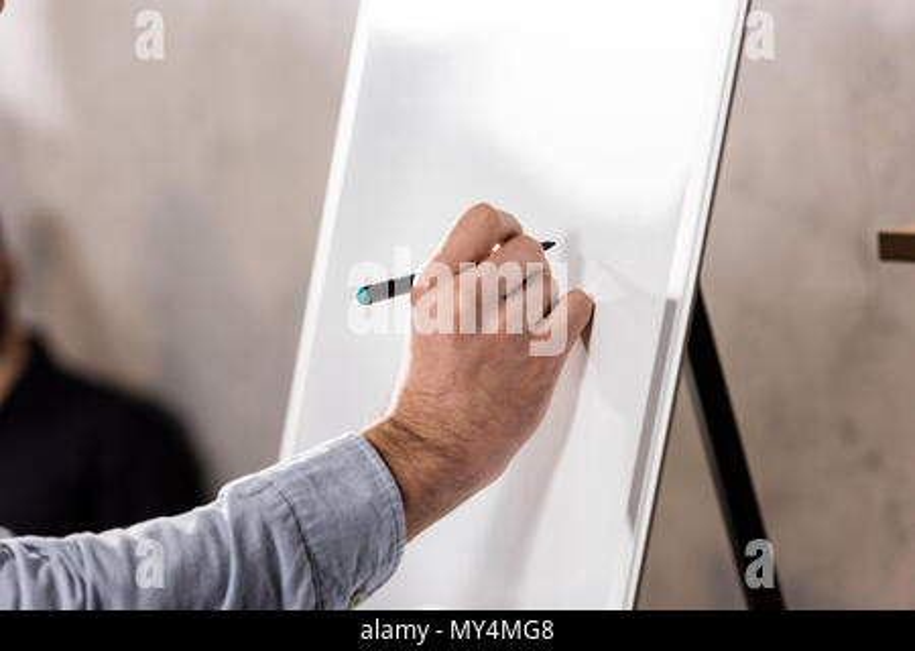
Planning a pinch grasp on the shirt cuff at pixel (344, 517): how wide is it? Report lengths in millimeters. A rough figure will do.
68 mm.
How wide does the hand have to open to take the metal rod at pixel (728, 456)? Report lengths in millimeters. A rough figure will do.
25 mm.
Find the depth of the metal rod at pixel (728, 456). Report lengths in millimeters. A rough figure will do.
1067 mm.
